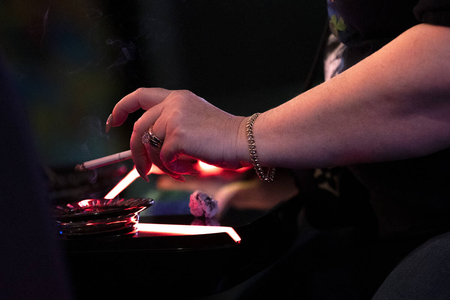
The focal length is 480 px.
Operator: What's the overall length of the ashtray at pixel (99, 216)? No need to be exact. Write numbers in words.
Robot: Four inches.
Operator: If you stretched a string from the gold bracelet at pixel (255, 153) straight to the ashtray at pixel (99, 216), how long would it be? No need to be exact. Write numbers in words.
Robot: Six inches.
